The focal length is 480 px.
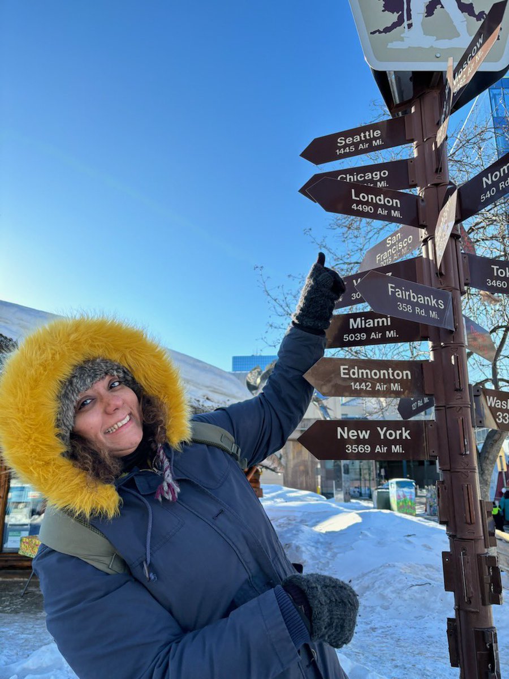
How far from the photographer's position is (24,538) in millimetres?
7008

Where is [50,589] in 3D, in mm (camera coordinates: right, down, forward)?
(-576, 704, 1362)

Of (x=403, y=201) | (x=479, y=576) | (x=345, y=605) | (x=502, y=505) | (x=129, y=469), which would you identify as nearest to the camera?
(x=345, y=605)

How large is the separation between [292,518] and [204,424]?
1180 centimetres

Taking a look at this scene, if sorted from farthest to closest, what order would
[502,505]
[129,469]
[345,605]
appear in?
1. [502,505]
2. [129,469]
3. [345,605]

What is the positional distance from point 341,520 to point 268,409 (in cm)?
1048

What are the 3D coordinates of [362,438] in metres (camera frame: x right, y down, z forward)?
(0.55, 0.51, 2.48)

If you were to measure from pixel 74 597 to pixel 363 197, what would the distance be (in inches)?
93.3

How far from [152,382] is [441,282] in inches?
64.2

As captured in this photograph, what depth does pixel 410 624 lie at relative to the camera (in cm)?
587

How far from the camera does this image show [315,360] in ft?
7.79

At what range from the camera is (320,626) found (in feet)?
4.46

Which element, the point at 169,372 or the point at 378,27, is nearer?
the point at 169,372

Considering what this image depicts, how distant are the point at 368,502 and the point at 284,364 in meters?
23.6

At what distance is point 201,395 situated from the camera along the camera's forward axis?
840 cm

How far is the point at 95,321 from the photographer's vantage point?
6.38ft

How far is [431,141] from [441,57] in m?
0.44

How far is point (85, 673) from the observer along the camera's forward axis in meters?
1.31

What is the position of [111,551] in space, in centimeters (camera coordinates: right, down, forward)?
(-42, 63, 142)

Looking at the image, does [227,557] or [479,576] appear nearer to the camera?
[227,557]

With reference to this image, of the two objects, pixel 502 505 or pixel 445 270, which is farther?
pixel 502 505

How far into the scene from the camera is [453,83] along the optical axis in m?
2.38

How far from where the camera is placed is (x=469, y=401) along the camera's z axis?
247cm
